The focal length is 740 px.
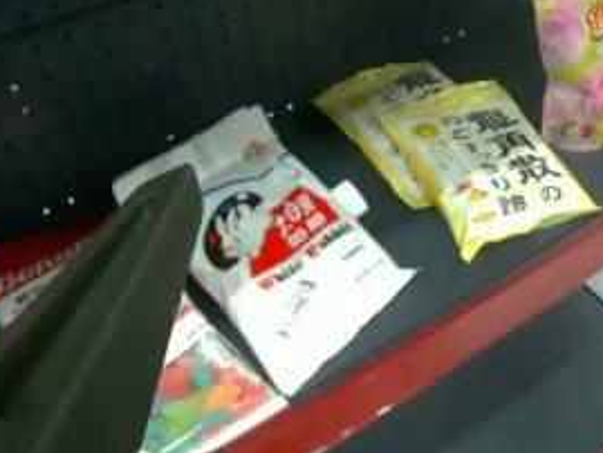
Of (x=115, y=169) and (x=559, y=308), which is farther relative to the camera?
(x=559, y=308)

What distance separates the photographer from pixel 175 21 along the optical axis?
621 mm

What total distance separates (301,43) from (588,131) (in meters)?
0.276

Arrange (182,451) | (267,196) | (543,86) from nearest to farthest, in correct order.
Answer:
(182,451) → (267,196) → (543,86)

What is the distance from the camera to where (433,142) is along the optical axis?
625mm

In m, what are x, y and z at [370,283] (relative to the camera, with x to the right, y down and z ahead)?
(0.053, 0.043, 0.540)

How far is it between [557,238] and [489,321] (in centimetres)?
8.8

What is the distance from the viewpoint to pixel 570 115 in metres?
0.611

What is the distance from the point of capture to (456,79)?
2.377 ft

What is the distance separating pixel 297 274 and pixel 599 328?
22.12 inches

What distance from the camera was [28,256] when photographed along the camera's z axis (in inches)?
24.36

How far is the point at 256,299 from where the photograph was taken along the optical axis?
0.526 metres

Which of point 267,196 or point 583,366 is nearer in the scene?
point 267,196

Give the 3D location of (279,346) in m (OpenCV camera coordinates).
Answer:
(-0.013, 0.084, 0.514)

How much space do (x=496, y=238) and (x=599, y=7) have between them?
0.685 ft

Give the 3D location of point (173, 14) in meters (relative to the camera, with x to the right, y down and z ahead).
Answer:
(-0.100, -0.171, 0.618)

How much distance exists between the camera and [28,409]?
0.086 meters

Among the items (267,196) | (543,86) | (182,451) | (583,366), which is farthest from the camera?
(583,366)

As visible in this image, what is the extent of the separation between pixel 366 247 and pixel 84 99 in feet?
0.855

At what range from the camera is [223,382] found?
0.501 m

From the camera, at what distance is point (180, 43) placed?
63.4cm

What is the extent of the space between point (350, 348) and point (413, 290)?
0.067 meters
